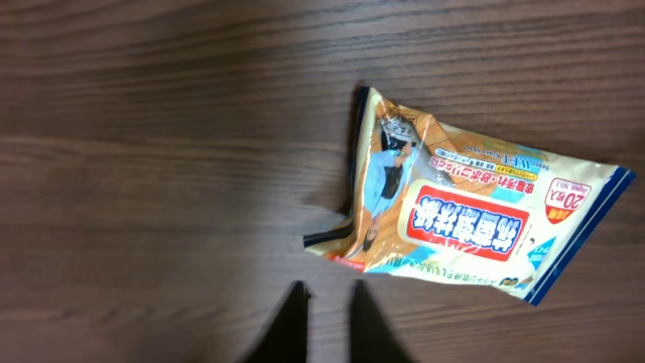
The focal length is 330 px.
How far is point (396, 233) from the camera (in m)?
0.238
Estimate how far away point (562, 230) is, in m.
0.251
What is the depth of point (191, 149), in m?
0.234
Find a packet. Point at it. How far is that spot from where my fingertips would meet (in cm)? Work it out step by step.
Where the fingertips would meet: pixel (320, 298), depth ≈ 9.5 cm
Packet: pixel (480, 208), depth ≈ 23.3 cm
Ahead = object depth − fingertip depth = 23.3 − 9.5 = 13.8 cm
Right of the fingertips ≈ 11.2 cm
Down from the fingertips ≈ -1.5 cm
Total distance = √(ahead² + right² + down²) = √(13.8² + 11.2² + (-1.5)²) = 17.8 cm
